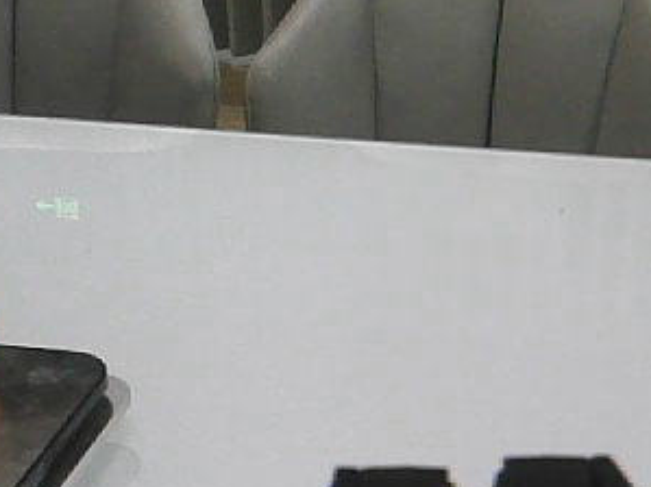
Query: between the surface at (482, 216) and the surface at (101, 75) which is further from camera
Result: The surface at (101, 75).
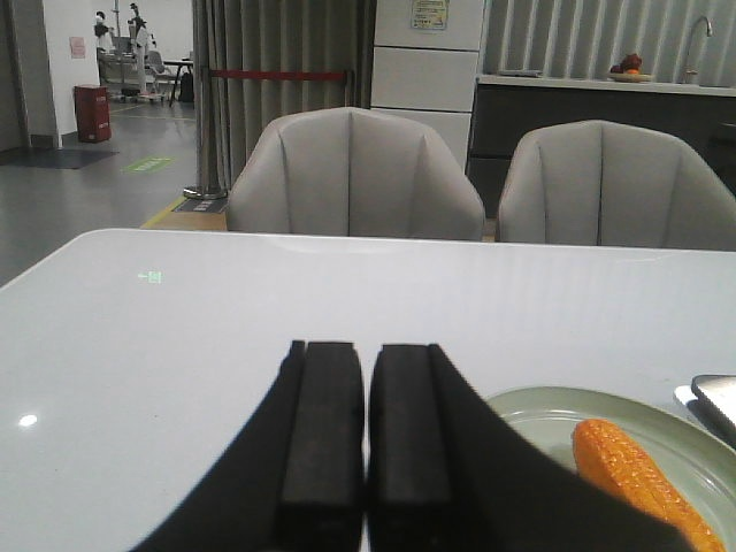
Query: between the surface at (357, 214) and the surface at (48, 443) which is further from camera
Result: The surface at (357, 214).
